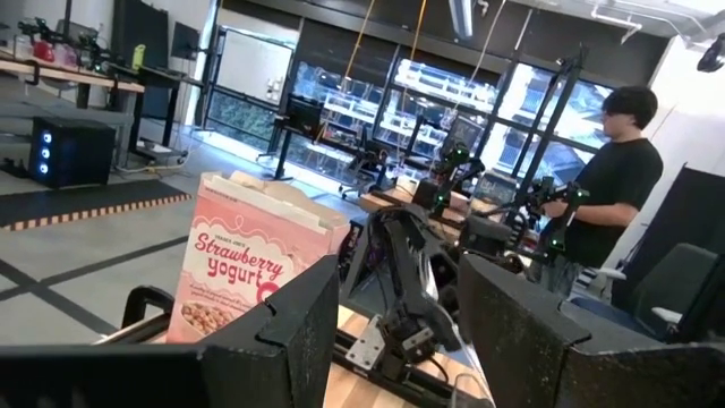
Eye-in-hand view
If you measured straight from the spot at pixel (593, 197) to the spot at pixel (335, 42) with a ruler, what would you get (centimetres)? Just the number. 379.5
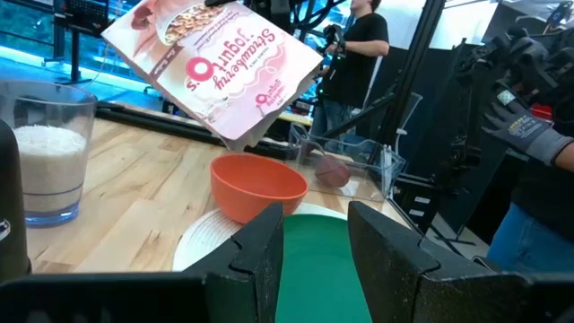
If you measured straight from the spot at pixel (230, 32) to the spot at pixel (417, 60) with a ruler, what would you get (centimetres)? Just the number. 51.5
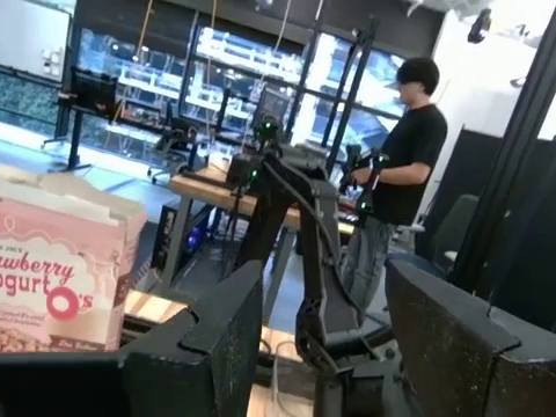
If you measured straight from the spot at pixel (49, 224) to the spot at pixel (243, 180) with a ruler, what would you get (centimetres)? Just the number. 178.4
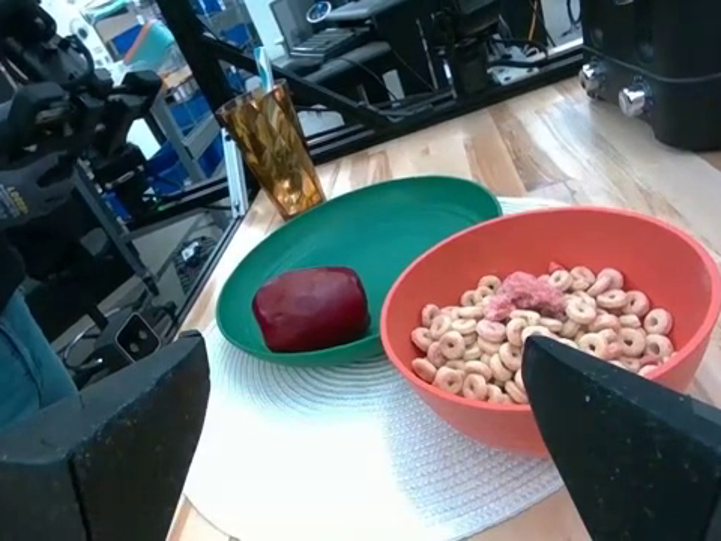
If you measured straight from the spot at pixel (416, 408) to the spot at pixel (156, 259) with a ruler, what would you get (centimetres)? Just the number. 299.6
